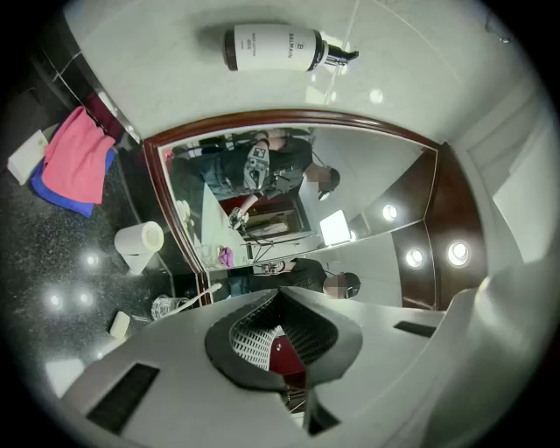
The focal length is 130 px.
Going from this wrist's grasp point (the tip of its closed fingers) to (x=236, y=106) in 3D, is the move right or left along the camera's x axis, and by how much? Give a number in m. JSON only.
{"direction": "left", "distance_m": 0.086}

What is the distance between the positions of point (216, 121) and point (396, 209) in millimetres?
1045

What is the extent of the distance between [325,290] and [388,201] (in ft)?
2.688

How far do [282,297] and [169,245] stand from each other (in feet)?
1.229

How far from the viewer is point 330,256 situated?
187.1cm

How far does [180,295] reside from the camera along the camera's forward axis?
0.340 metres

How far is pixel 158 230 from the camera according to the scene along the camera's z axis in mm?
234

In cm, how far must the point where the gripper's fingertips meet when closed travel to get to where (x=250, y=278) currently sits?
96.3

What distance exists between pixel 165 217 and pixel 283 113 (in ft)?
1.199

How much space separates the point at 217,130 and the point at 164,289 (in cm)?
45.8

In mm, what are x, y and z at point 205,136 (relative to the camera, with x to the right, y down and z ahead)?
(-151, -178, 227)

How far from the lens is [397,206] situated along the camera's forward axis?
0.691m

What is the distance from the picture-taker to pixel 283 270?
3.199ft

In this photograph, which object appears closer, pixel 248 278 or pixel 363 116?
pixel 363 116

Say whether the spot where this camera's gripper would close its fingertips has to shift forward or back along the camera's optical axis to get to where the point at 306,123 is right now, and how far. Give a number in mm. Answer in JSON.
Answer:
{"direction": "forward", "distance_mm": 141}

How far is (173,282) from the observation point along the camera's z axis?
348mm

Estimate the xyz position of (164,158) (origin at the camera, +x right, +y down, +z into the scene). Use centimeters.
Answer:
(-25.8, -14.3, 23.1)

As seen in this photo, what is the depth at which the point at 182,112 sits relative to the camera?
174 millimetres

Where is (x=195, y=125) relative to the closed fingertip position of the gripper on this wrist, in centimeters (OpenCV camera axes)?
(-17.3, -24.7, 9.6)

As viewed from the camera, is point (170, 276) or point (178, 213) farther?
point (170, 276)

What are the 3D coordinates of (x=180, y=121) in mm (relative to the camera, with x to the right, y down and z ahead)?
(-193, -200, 189)

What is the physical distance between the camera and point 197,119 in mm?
199

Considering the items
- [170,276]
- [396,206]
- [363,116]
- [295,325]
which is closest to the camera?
[295,325]

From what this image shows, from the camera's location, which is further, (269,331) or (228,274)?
(228,274)

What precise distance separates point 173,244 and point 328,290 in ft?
3.375

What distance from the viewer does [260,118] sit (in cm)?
22.7

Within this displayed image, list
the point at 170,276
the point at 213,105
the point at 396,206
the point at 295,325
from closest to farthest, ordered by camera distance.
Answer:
the point at 295,325 < the point at 213,105 < the point at 170,276 < the point at 396,206
